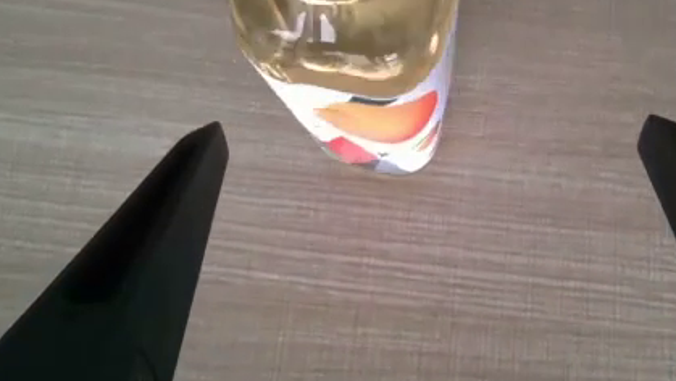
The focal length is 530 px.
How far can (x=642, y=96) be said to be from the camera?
0.247 metres

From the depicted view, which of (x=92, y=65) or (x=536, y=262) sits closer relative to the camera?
(x=536, y=262)

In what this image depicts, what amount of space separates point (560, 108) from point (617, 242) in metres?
0.070

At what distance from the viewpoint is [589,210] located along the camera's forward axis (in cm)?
24.1

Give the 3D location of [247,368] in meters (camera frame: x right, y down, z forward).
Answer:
(-0.041, 0.081, 0.250)

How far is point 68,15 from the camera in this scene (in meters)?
0.306

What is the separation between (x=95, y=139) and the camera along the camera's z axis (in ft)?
0.939

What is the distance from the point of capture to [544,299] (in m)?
0.237

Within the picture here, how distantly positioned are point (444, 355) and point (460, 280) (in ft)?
0.114

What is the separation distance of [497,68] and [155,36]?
186mm

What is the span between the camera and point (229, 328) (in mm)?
255

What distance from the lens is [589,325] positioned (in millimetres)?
233

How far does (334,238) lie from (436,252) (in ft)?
0.161

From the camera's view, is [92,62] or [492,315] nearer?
[492,315]

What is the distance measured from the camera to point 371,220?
25.5cm

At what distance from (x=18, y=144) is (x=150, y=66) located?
0.080m

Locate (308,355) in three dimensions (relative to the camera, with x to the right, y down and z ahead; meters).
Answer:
(-0.013, 0.075, 0.247)

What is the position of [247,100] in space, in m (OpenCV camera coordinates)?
(-0.046, -0.047, 0.277)

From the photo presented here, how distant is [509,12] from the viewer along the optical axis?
26.5 cm

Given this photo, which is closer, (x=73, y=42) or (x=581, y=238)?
(x=581, y=238)

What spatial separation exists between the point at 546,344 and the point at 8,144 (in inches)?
11.43
